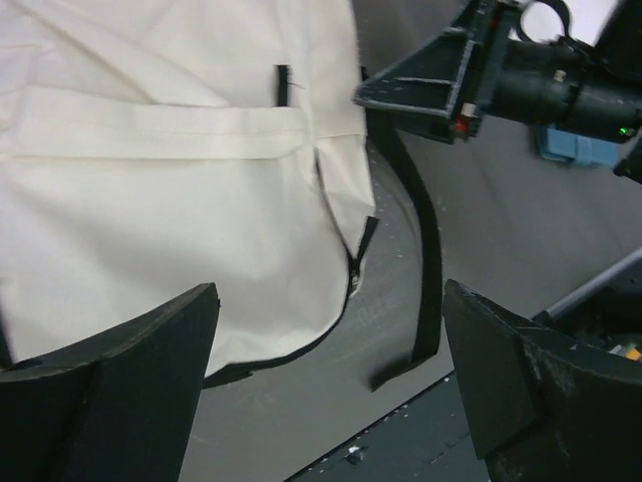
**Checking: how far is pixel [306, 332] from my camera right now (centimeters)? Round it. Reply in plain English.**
The estimated depth of pixel [306, 332] from the camera is 28 centimeters.

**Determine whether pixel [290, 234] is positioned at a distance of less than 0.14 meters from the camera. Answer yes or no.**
no

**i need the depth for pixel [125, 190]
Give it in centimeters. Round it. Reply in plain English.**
In camera coordinates, pixel [125, 190] has a depth of 27 centimeters.

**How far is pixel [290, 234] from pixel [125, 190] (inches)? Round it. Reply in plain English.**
The actual distance between pixel [290, 234] and pixel [125, 190] is close to 5 inches.

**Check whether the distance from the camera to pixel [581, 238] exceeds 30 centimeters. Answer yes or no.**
yes

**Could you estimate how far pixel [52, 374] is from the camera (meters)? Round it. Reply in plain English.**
Pixel [52, 374] lies at roughly 0.06 meters from the camera.

